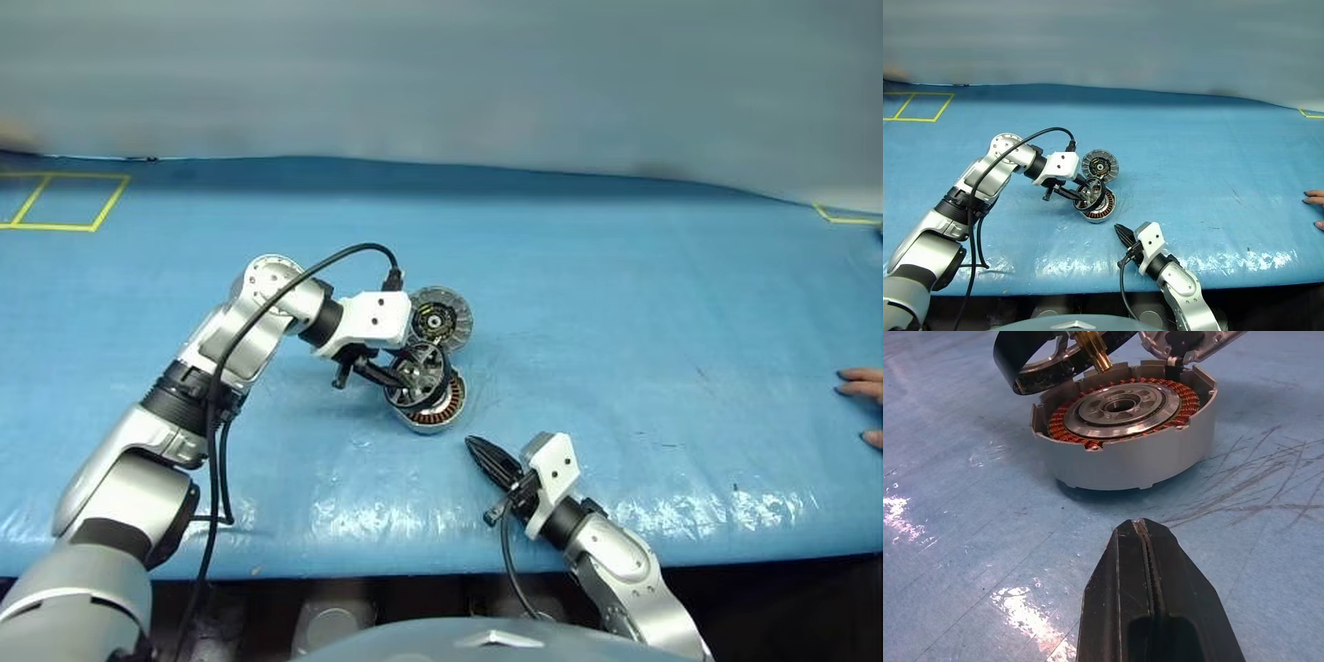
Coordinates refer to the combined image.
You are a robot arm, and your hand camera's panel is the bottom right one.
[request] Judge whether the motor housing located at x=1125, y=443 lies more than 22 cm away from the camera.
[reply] no
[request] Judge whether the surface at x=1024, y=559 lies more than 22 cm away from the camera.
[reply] no
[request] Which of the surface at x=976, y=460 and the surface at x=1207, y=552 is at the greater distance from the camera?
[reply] the surface at x=976, y=460
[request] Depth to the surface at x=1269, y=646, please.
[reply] 10.0 cm
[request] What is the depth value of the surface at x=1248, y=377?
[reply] 24.0 cm
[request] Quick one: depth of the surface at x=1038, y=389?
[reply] 18.1 cm
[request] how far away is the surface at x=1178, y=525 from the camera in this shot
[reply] 14.2 cm
